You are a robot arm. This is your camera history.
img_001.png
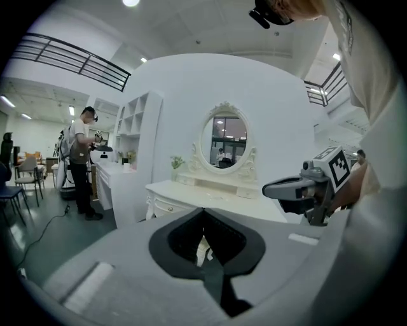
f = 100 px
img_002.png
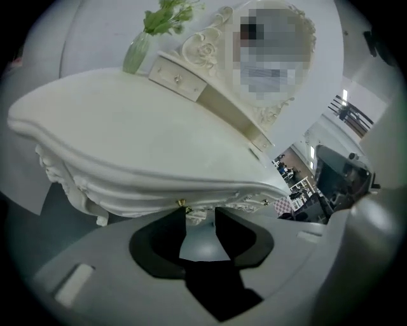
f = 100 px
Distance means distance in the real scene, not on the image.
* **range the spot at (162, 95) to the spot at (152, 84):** 71 millimetres
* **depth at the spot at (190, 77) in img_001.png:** 1121 millimetres
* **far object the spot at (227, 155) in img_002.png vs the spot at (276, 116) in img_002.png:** the spot at (276, 116) in img_002.png
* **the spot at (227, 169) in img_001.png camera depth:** 904 millimetres
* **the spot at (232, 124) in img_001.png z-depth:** 922 millimetres
